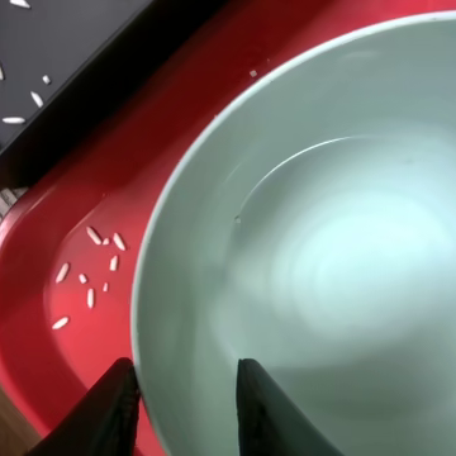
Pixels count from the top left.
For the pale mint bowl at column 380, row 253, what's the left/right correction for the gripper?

right by 2.3 in

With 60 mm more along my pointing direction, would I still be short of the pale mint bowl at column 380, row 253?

no

